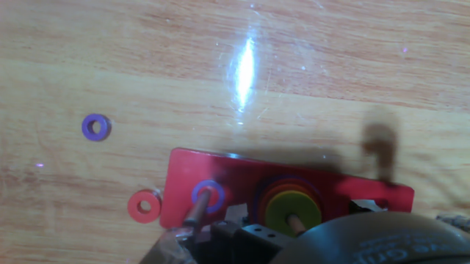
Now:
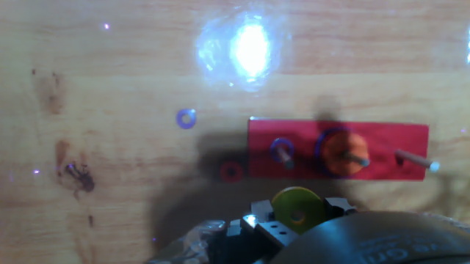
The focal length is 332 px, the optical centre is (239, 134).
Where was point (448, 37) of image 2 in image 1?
[460, 66]
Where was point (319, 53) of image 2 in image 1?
[284, 64]
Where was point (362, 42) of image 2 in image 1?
[343, 58]
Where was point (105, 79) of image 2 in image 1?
[2, 62]
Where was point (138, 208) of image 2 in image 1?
[19, 238]
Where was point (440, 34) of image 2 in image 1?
[451, 60]
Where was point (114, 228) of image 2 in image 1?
out of view
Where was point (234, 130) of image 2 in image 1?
[160, 152]
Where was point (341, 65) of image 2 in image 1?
[313, 85]
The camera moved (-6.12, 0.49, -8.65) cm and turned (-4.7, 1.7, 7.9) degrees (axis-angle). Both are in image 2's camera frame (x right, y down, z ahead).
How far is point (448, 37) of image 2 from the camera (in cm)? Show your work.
In image 1: (460, 66)
Lens distortion: small
Without the rotation = (460, 66) rotated by (4.7, -1.7, -7.9) degrees = (438, 9)
Shift in y = 9 − 37 = -28 px
Pixels from centre = 9 − 134 = -125 px
Depth = (focal length × move down − pixels from centre × move ahead) / shift = (332 × 0.49 − (-125) × (-8.65)) / (-28) = (162.68 − 1081.25) / (-28) = -918.57 / (-28) = 32.8 cm
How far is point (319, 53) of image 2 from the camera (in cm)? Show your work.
In image 1: (284, 64)
Lens distortion: small
Without the rotation = (284, 64) rotated by (4.7, -1.7, -7.9) degrees = (263, 30)
Shift in x = 263 − 319 = -56 px
Pixels from centre = 263 − 239 = 24 px
Depth = (focal length × move right − pixels from centre × move ahead) / shift = (332 × (-6.12) − 24 × (-8.65)) / (-56) = (-2031.84 − (-207.6)) / (-56) = -1824.24 / (-56) = 32.6 cm
